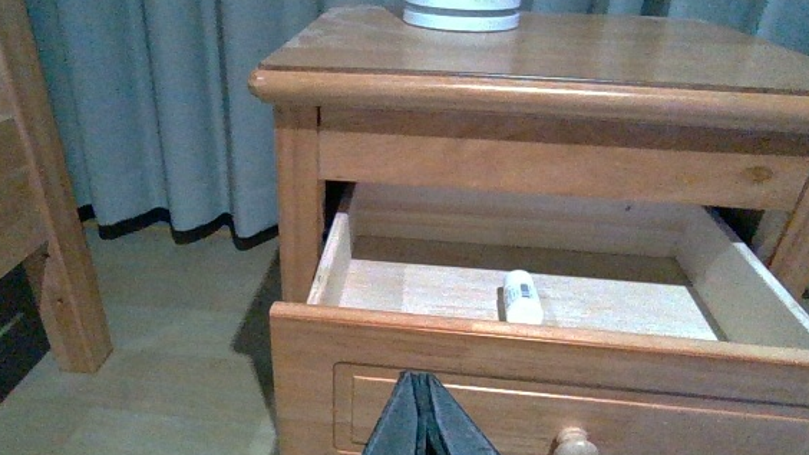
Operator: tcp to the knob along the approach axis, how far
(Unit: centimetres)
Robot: 15
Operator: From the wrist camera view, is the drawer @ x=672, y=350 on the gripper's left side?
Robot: No.
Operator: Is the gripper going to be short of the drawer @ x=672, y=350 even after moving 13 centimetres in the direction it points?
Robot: Yes.
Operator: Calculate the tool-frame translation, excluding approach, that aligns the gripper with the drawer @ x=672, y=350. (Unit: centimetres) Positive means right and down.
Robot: [16, 12]
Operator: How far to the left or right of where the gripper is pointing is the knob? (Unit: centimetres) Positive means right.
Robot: 12
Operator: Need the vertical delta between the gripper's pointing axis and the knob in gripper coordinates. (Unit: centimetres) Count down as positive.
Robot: 18
